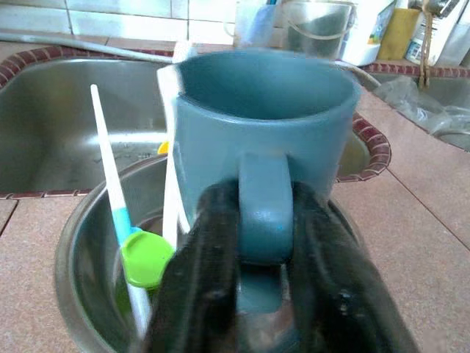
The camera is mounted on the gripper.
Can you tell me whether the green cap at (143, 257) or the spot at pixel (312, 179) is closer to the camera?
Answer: The spot at pixel (312, 179).
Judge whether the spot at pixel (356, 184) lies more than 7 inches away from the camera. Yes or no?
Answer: Yes.
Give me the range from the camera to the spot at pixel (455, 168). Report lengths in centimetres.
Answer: 28.9 centimetres.
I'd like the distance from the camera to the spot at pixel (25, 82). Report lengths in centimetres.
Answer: 38.2 centimetres.
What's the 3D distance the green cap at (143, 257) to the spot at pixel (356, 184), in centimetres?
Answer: 18.2 centimetres.
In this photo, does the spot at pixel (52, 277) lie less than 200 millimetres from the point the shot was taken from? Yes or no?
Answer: Yes.
